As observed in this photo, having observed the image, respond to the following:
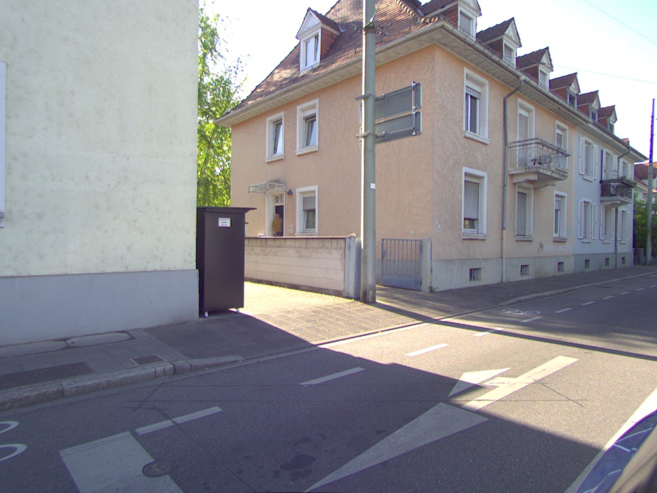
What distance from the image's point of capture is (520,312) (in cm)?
953

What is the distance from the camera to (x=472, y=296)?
38.2 ft

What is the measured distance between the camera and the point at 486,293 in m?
12.2

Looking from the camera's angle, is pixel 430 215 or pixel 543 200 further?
pixel 543 200

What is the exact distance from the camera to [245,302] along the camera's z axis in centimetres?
886

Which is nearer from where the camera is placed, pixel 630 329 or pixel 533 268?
pixel 630 329

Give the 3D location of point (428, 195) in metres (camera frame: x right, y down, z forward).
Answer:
(2.99, -1.49, 12.54)

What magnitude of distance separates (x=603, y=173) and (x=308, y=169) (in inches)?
722

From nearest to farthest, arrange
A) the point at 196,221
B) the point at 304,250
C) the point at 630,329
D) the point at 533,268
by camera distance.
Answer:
1. the point at 196,221
2. the point at 630,329
3. the point at 304,250
4. the point at 533,268

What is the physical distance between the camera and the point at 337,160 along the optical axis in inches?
597

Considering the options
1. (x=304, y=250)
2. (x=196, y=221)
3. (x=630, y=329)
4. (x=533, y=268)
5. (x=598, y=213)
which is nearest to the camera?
(x=196, y=221)

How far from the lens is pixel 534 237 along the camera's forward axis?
1747 centimetres

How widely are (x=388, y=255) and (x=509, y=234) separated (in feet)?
18.2

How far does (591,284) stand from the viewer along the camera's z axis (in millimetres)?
16046

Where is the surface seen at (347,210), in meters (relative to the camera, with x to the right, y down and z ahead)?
(0.65, -1.25, 14.88)

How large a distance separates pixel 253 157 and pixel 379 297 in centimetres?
1134

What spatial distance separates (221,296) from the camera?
24.5 ft

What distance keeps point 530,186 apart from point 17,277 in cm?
1796

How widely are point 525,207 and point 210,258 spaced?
569 inches

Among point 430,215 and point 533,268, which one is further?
point 533,268

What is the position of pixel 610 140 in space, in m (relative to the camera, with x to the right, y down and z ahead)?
(16.49, -6.01, 25.21)

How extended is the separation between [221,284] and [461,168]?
918 centimetres

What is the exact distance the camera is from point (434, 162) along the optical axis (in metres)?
12.3
